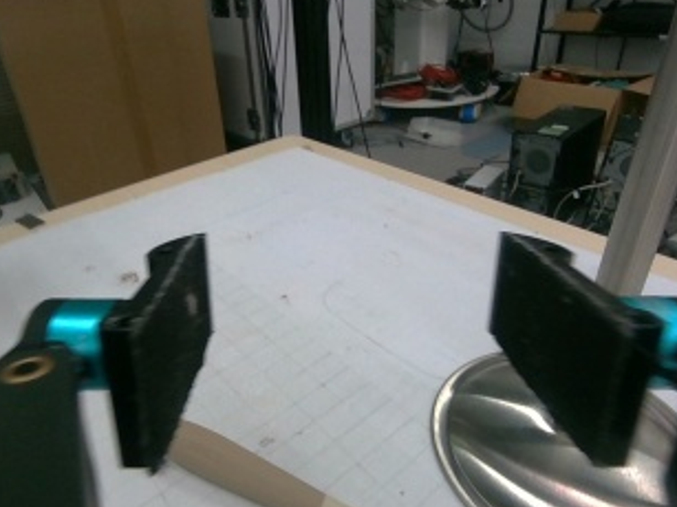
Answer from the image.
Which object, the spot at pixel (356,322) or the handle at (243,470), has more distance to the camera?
the spot at pixel (356,322)

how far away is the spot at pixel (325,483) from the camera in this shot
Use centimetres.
approximately 26.4 centimetres

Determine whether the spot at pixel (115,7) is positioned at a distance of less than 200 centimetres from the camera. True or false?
true

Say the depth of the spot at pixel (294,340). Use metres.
approximately 0.363 metres

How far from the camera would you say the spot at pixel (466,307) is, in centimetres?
approximately 39.3 centimetres

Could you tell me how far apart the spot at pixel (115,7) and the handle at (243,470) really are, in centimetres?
approximately 182.3 centimetres

